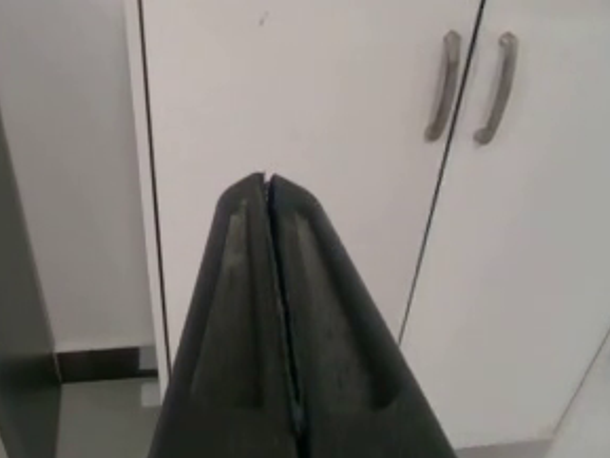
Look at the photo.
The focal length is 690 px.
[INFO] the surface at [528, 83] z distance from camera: 679 millimeters
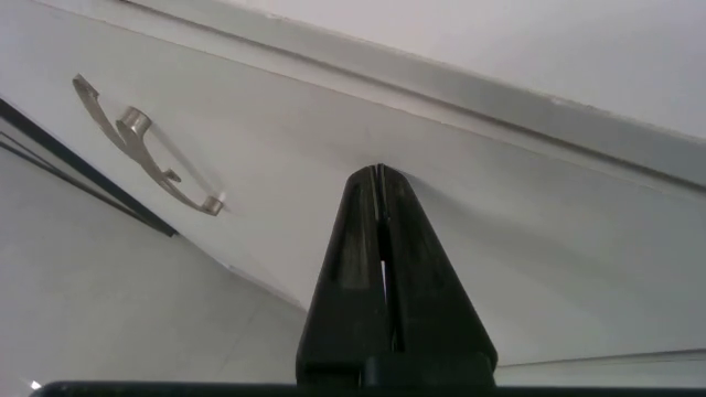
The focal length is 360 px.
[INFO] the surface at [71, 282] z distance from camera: 1074 millimeters
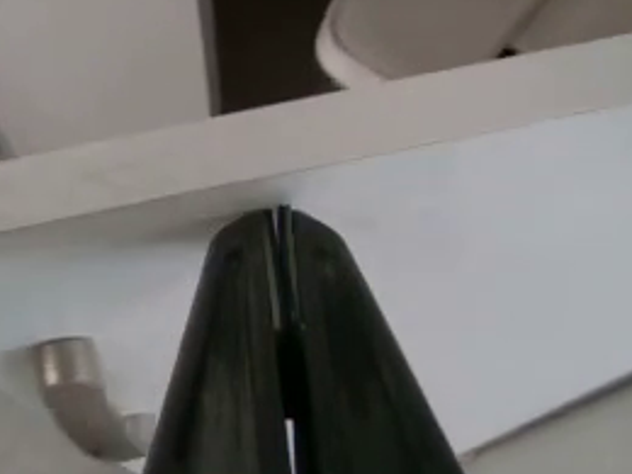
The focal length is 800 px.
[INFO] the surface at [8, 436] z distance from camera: 997 millimeters
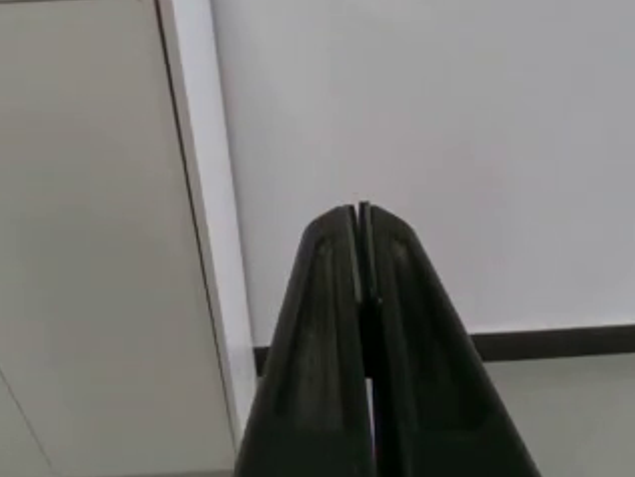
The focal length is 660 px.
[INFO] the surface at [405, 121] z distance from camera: 1052 millimeters
